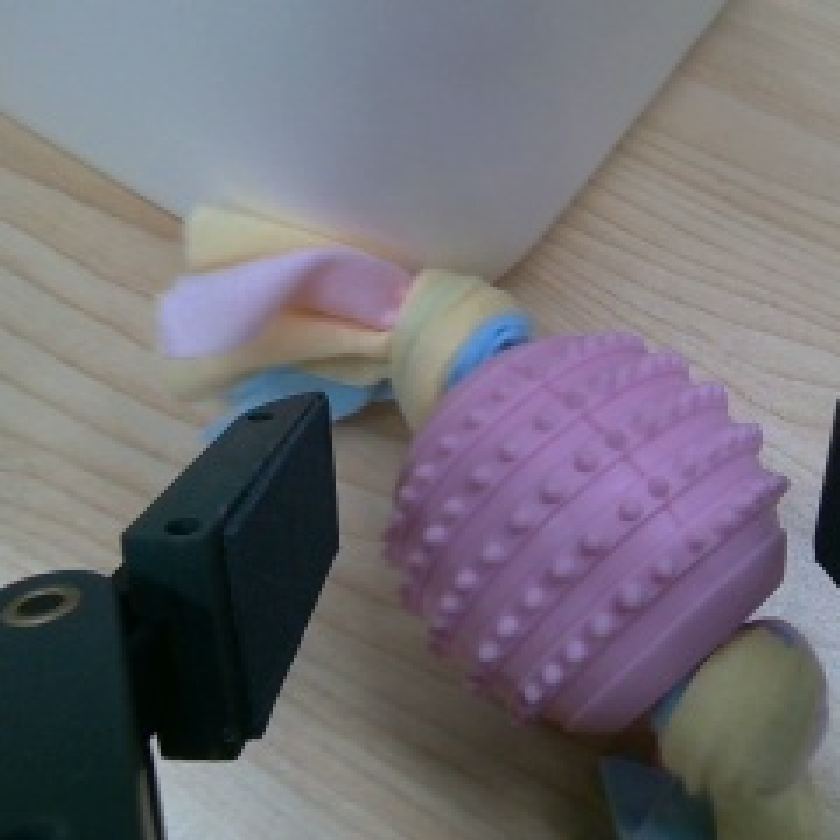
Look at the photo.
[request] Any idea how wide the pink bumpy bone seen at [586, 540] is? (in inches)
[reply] 1.7 in
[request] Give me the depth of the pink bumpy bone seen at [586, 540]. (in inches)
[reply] 3.6 in
